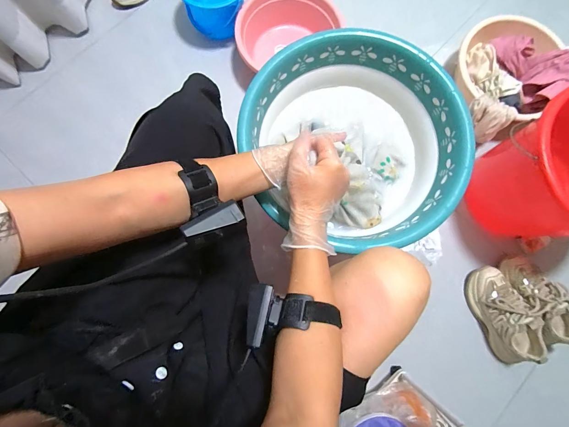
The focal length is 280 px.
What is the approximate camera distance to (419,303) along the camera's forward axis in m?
0.328

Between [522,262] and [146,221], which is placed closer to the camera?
[146,221]

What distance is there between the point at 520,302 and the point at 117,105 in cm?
134.1

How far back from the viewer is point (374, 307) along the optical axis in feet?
1.047

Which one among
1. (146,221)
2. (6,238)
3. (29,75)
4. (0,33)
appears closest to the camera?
(6,238)

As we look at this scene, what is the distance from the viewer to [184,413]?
330mm

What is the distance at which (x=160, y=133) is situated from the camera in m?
0.355

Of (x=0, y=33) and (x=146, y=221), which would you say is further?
(x=0, y=33)

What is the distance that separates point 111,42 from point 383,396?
51.54 inches

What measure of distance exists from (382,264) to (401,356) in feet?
2.498

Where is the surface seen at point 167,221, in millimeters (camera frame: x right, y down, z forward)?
(-131, 10, 313)

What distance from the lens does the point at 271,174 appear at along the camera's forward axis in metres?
0.368

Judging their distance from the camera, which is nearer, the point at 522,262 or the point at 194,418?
the point at 194,418

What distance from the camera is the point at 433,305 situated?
915 millimetres

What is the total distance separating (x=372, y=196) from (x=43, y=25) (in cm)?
112.5

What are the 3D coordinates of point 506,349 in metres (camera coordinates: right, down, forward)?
(0.581, 0.355, 0.727)

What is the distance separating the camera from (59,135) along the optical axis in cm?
92.9

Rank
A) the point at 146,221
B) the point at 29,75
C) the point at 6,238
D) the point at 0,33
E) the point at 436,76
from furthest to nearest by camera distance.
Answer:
the point at 29,75 → the point at 0,33 → the point at 436,76 → the point at 146,221 → the point at 6,238

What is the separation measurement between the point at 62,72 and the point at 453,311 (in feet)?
4.772

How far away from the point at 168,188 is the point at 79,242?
0.095 metres

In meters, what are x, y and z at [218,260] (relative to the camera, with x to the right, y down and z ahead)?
(-0.115, 0.081, 0.483)

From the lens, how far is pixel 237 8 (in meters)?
0.793

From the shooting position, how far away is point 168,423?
319 millimetres
